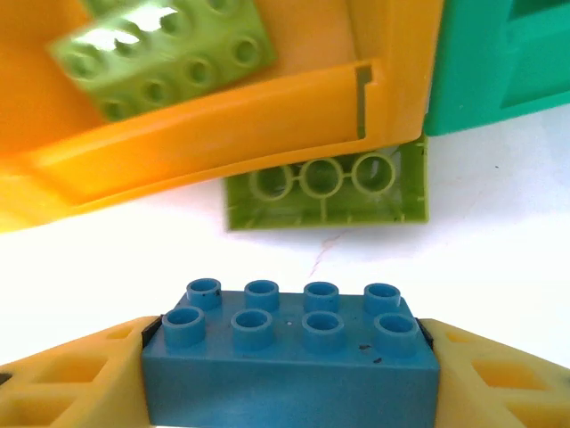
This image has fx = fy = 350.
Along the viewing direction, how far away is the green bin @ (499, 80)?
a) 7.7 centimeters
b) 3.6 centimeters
a

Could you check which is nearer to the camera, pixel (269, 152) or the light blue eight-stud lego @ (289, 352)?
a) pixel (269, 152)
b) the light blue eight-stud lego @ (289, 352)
b

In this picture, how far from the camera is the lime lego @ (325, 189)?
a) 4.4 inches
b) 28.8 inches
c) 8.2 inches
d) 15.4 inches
a

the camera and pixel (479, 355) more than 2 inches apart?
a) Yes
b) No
a

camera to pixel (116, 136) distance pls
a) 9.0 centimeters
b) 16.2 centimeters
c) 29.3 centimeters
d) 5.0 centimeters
a

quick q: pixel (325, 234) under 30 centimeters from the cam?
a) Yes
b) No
a

